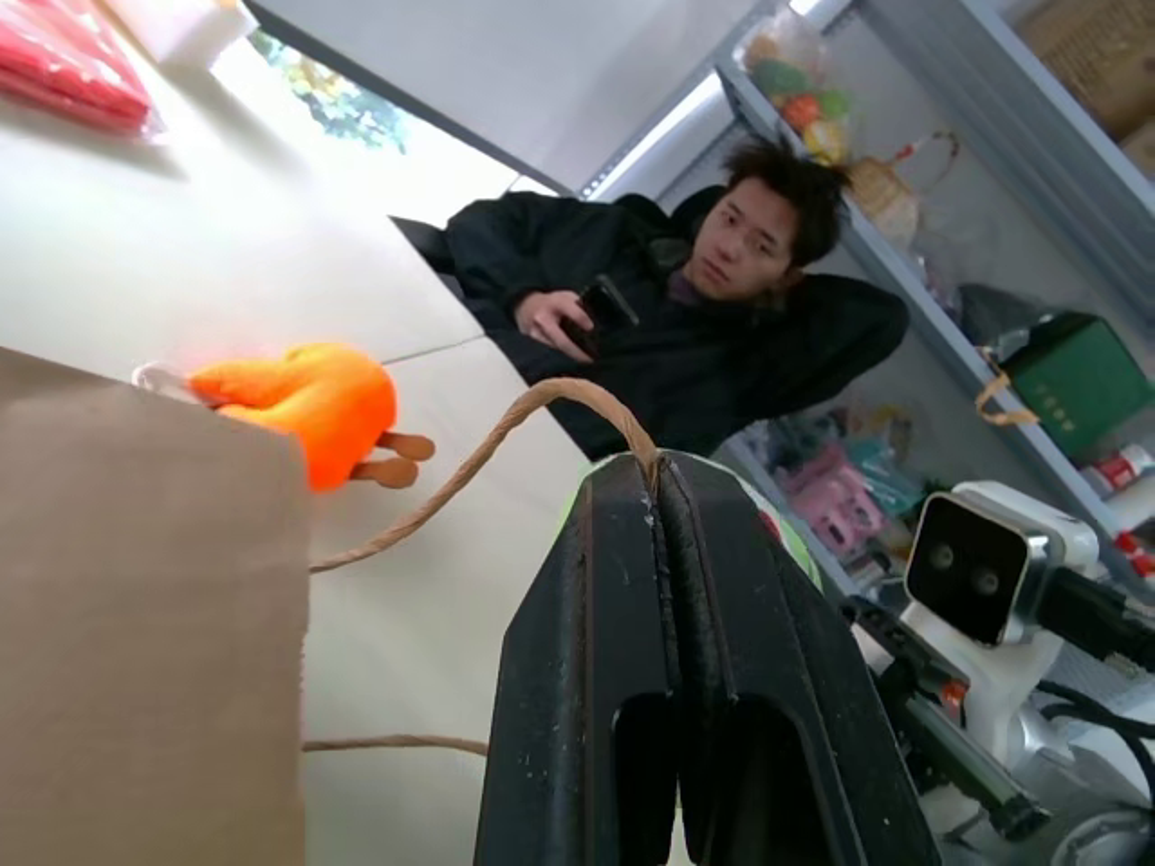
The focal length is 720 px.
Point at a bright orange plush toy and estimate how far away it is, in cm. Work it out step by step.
Location: (327, 396)
Endpoints: (264, 359), (412, 480)
Apparent size = √((412 - 264)² + (480 - 359)²) = 191 px
Physical size ≈ 9.9 cm
Depth = focal length × physical size / apparent size = 720 × 9.9 / 191 = 37.3 cm
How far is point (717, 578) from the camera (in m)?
0.067
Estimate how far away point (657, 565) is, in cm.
7.2
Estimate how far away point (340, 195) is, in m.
0.634
